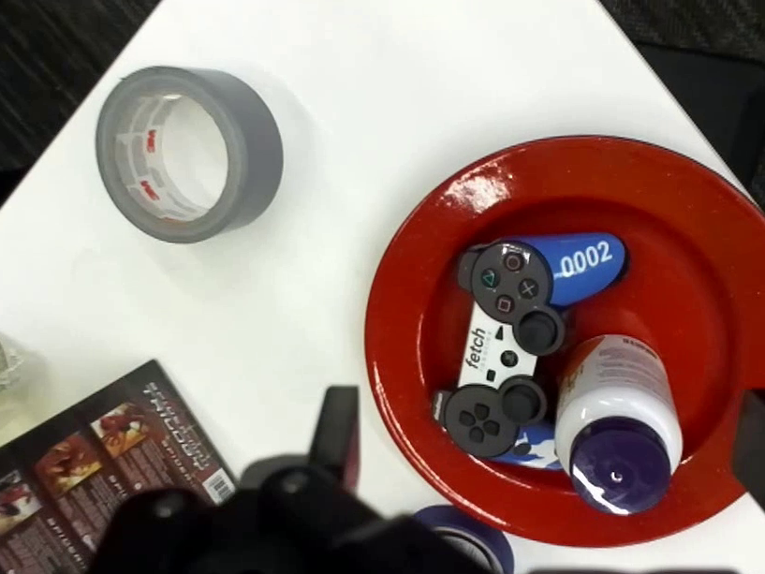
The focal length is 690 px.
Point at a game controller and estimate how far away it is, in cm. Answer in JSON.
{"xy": [528, 274], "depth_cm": 38.6}
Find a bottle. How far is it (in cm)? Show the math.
Pixel: (620, 443)
Opposite edges: (555, 425), (679, 425)
Apparent span = 679 - 555 = 124 px
True span ≈ 6.2 cm
Depth = focal length · true span / apparent span = 690 · 6.2 / 124 = 34.5 cm
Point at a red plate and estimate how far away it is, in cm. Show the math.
Pixel: (707, 301)
Opposite edges: (469, 512), (701, 165)
Apparent span = √((701 - 469)² + (512 - 165)²) = 417 px
True span ≈ 26.4 cm
Depth = focal length · true span / apparent span = 690 · 26.4 / 417 = 43.7 cm
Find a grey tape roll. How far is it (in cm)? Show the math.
Pixel: (183, 209)
Opposite edges: (97, 149), (281, 162)
Apparent span = √((281 - 97)² + (162 - 149)²) = 184 px
True span ≈ 11.1 cm
Depth = focal length · true span / apparent span = 690 · 11.1 / 184 = 41.6 cm
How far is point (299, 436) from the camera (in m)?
0.504
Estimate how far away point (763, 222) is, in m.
0.378
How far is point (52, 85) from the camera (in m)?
1.304
